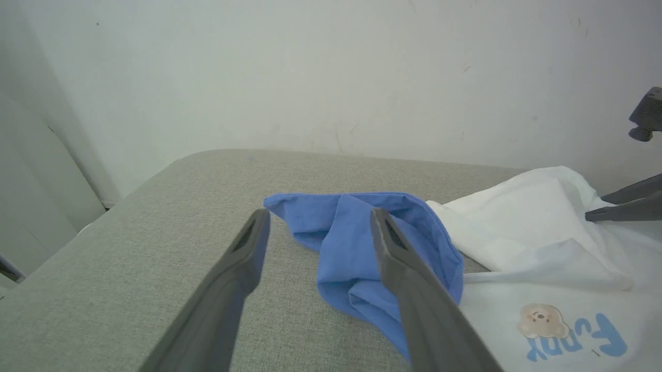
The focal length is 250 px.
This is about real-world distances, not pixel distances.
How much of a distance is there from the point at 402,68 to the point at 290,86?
0.23 m

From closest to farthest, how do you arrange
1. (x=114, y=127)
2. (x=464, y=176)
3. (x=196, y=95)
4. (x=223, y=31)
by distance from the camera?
(x=464, y=176) → (x=223, y=31) → (x=196, y=95) → (x=114, y=127)

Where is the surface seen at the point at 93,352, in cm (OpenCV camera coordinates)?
(-17.4, 12.7, 17.7)

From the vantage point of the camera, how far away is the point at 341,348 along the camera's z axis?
17.2 cm

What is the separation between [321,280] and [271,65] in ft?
1.57

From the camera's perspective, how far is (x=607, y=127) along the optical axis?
1.574ft

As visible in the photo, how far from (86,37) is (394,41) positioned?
68.6cm

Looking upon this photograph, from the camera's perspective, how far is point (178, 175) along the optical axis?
392 millimetres

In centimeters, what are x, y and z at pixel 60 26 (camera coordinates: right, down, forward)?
(-62.0, -35.5, 54.5)

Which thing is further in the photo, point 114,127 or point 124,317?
point 114,127

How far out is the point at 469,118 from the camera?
519 mm

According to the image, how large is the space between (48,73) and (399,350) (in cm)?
97.9

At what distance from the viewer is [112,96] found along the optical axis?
24.84 inches

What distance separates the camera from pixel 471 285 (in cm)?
19.7

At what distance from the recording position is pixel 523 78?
0.46 metres

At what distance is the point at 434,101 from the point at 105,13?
0.72m

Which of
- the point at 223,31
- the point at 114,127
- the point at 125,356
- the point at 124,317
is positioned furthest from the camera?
the point at 114,127

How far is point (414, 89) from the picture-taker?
1.660ft

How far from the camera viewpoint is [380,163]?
40.7 cm

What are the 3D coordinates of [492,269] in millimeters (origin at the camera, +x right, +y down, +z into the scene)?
(134, 74, 208)

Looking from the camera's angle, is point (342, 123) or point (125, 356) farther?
point (342, 123)

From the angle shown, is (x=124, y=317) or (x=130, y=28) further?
(x=130, y=28)

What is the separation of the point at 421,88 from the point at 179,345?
0.54 m
